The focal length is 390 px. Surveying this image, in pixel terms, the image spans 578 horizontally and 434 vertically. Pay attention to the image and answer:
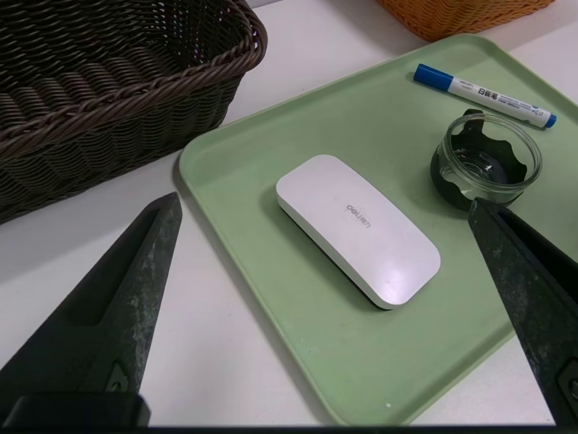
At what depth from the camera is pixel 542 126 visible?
0.38m

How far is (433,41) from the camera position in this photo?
45.0 cm

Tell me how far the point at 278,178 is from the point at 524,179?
0.645ft

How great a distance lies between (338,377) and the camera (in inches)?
9.89

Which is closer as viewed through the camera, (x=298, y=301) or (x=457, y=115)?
(x=298, y=301)

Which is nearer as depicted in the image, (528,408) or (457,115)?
(528,408)

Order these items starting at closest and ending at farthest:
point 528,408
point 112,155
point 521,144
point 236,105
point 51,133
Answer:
point 51,133
point 528,408
point 112,155
point 521,144
point 236,105

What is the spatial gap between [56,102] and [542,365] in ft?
1.29

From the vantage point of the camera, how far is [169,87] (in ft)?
0.81

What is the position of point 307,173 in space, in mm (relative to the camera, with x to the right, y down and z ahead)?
(15, -34, 304)

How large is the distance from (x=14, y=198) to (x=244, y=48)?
192mm

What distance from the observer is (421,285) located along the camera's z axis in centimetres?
26.2

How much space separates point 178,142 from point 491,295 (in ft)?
0.91

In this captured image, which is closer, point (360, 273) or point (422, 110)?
point (360, 273)

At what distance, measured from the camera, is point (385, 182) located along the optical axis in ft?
1.10

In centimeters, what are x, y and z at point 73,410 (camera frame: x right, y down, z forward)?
(-3.3, 2.9, 5.9)

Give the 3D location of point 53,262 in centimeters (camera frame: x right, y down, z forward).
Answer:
(-17.2, 3.3, 28.5)

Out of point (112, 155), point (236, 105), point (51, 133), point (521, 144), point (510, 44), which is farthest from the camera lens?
point (510, 44)

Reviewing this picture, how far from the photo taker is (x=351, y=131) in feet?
1.20

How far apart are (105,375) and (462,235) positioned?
0.30 meters

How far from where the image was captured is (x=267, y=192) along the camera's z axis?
12.73 inches

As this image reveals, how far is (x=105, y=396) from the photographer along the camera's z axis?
0.200ft

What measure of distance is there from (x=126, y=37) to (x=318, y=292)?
1.022ft
